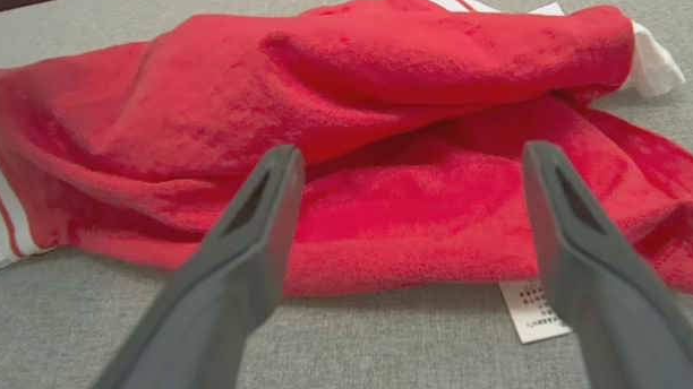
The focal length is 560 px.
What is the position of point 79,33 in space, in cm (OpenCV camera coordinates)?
(-20.2, -12.2, 42.4)

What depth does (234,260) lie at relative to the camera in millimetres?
85

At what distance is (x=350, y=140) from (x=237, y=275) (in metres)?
0.138

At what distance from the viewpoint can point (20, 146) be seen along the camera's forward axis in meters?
0.248

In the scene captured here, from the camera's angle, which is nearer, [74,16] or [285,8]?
[285,8]

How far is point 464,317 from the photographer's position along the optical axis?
8.08 inches

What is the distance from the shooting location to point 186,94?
218 millimetres

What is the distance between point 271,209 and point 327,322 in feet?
0.429

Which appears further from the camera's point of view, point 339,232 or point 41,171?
point 41,171

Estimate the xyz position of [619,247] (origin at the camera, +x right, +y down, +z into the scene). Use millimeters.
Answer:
(40, 8, 80)

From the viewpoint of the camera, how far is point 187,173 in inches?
8.78

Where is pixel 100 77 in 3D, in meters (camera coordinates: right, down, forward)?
(-0.111, -0.053, 0.255)

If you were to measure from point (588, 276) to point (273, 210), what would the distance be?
0.162ft

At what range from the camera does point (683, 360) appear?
0.065 meters

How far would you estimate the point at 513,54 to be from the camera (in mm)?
195

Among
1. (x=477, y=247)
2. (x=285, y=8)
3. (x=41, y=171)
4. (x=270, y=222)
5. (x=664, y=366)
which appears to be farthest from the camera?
(x=285, y=8)

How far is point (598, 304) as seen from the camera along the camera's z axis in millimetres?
75

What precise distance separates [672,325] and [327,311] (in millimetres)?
160

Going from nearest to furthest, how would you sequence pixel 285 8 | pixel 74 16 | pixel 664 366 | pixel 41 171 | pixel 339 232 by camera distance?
pixel 664 366
pixel 339 232
pixel 41 171
pixel 285 8
pixel 74 16

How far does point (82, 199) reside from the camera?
25.1 centimetres

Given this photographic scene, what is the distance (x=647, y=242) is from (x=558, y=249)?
117mm

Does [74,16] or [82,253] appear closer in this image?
[82,253]

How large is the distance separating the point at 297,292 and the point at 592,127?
0.432 ft
